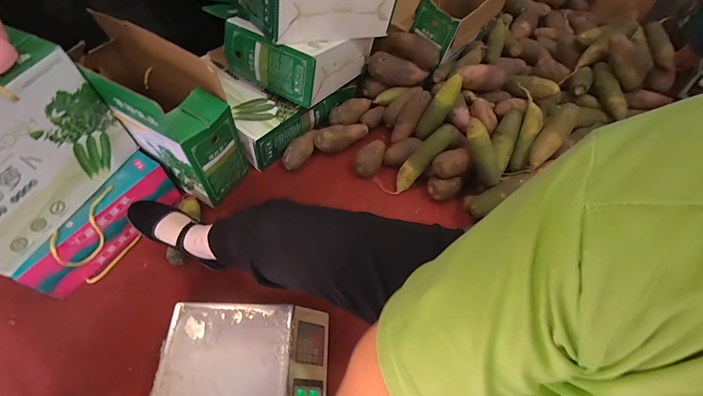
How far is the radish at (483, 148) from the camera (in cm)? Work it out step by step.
Opposite edges: (471, 117), (493, 186)
Physical span ≈ 18.6 cm
Span in the image = √((493 - 471)² + (186 - 117)²) = 72 px
Focal length ≈ 340 px
Depth = focal length · physical span / span in the image = 340 · 18.6 / 72 = 87.8 cm
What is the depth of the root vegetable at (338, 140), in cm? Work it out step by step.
Opposite edges: (314, 144), (368, 130)
Physical span ≈ 16.7 cm
Span in the image = √((368 - 314)² + (144 - 130)²) = 56 px
Depth = focal length · physical span / span in the image = 340 · 16.7 / 56 = 101.4 cm
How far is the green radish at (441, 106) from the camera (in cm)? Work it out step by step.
Opposite edges: (461, 76), (418, 138)
Physical span ≈ 20.8 cm
Span in the image = √((461 - 418)² + (138 - 76)²) = 75 px
Depth = focal length · physical span / span in the image = 340 · 20.8 / 75 = 94.3 cm
